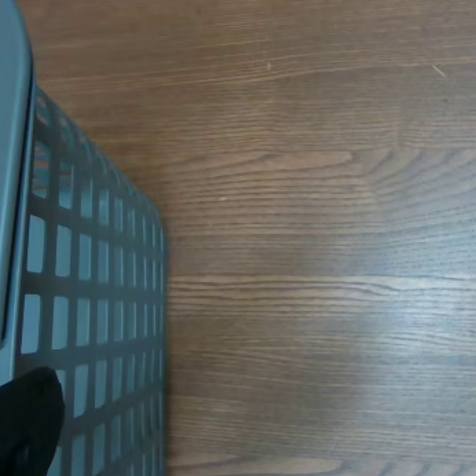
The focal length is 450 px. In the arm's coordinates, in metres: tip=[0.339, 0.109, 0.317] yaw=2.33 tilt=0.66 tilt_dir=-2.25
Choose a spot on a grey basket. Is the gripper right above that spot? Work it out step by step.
Grey basket: at (7, 238)
Where the gripper would land: (329, 342)
Gap right in the picture ≈ -0.106 m
Gap up in the picture ≈ 0.044 m
Picture right, in the arm's axes = (cos(yaw), sin(yaw)) = (cos(2.33), sin(2.33)) = (-0.688, 0.725)
Picture up, in the arm's axes = (-sin(yaw), cos(yaw)) = (-0.725, -0.688)
Move = gap right · picture right + gap up · picture up = -0.106 · (-0.688, 0.725) + 0.044 · (-0.725, -0.688) = (0.041, -0.107) m
New position = tip + move = (0.339, 0.109) + (0.041, -0.107) = (0.380, 0.002) m
Distance to move = √(0.041² + (-0.107)²) = 0.115 m
Lined up (within 0.02 m)? 0.115 ≥ 0.02, so no
